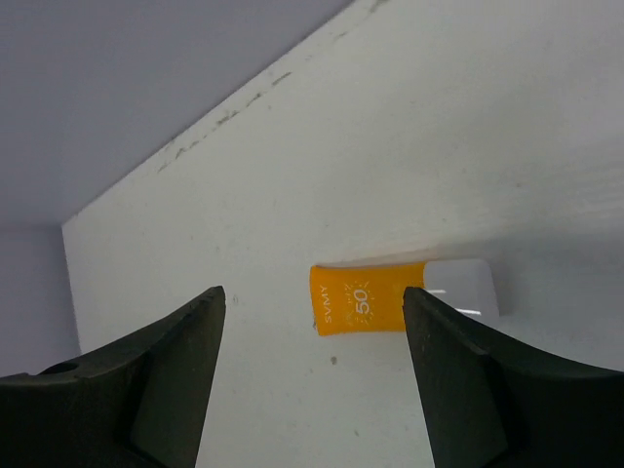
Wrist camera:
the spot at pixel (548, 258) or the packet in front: spot at pixel (548, 258)
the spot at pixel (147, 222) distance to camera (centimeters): 41.2
